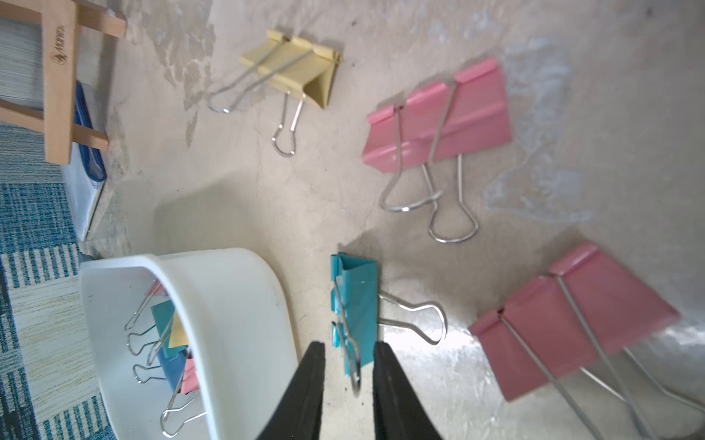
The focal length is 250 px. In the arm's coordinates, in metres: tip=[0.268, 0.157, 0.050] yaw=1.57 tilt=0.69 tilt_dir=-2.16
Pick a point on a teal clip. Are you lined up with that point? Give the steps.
Teal clip: at (357, 305)
Spot straight below the gripper: (392, 316)
Offset right in the picture ~ -0.010 m
Offset up in the picture ~ 0.010 m
Picture right, in the arm's axes = (cos(yaw), sin(yaw)) = (cos(1.57), sin(1.57)) = (0.001, 1.000)
Picture up, in the arm's axes = (-sin(yaw), cos(yaw)) = (-1.000, 0.001)
Move = offset right * picture right + offset up * picture up = -0.010 * (0.001, 1.000) + 0.010 * (-1.000, 0.001) = (-0.010, -0.010) m
Goal = tip + move = (0.268, 0.157) + (-0.010, -0.010) = (0.258, 0.147) m
Length of the move = sqrt((-0.010)**2 + (-0.010)**2) = 0.014 m
Lined up (within 0.02 m)? 0.014 < 0.02, so yes
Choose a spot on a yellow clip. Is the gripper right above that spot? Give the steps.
Yellow clip: at (294, 68)
Spot straight below the gripper: (392, 316)
Offset right in the picture ~ -0.045 m
Offset up in the picture ~ 0.115 m
Picture right, in the arm's axes = (cos(yaw), sin(yaw)) = (cos(1.57), sin(1.57)) = (0.001, 1.000)
Picture up, in the arm's axes = (-sin(yaw), cos(yaw)) = (-1.000, 0.001)
Move = offset right * picture right + offset up * picture up = -0.045 * (0.001, 1.000) + 0.115 * (-1.000, 0.001) = (-0.115, -0.045) m
Goal = tip + move = (0.268, 0.157) + (-0.115, -0.045) = (0.153, 0.112) m
Length of the move = sqrt((-0.115)**2 + (-0.045)**2) = 0.123 m
Lined up (within 0.02 m)? 0.123 >= 0.02, so no
